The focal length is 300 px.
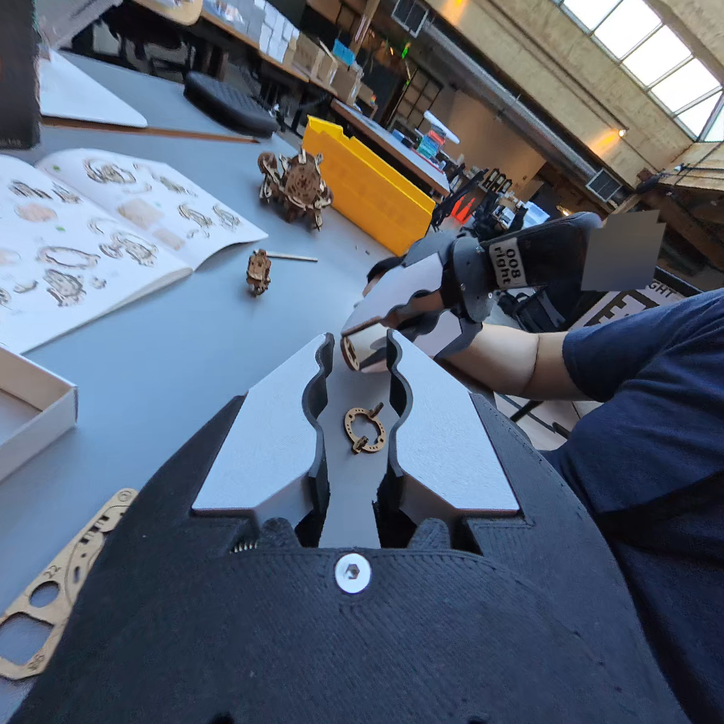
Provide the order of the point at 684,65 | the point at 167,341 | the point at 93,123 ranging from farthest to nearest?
the point at 684,65, the point at 93,123, the point at 167,341

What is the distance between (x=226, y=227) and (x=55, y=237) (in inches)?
5.93

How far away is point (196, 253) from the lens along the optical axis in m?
0.272

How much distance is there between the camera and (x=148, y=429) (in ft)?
0.544

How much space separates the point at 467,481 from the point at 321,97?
5448 mm

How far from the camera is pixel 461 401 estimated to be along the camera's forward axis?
92 mm

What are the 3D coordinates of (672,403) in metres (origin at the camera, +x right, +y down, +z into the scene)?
(0.279, 0.037, 0.273)

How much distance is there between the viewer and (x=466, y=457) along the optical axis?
0.074 metres

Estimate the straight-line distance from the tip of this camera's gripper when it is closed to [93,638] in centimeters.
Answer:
12.7

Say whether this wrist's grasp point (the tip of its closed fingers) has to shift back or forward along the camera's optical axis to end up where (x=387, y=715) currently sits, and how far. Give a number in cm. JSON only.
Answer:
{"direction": "back", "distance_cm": 11.5}

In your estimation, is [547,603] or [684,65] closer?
[547,603]

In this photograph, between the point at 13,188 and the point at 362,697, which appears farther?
the point at 13,188

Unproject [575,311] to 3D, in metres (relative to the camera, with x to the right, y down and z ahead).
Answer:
(0.807, -0.191, 1.145)

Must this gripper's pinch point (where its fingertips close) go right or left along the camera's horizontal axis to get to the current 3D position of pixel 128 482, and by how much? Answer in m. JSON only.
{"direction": "left", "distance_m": 0.112}

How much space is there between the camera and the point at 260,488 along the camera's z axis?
0.068 meters

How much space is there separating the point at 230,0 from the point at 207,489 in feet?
12.020

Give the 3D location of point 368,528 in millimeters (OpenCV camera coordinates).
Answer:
(4, 109, 199)

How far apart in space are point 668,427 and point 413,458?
0.321m

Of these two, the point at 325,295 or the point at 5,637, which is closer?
the point at 5,637

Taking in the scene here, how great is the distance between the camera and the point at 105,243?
221mm

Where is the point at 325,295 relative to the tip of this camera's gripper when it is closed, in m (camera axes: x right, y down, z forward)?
(-0.044, -0.066, 0.214)

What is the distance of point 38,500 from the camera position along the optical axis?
126 mm

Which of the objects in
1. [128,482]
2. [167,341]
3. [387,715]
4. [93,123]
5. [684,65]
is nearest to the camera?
[387,715]

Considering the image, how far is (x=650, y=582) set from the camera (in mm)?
225

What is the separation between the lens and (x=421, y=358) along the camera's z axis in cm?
11.2

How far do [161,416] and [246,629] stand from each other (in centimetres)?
16.3

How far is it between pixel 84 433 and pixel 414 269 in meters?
0.211
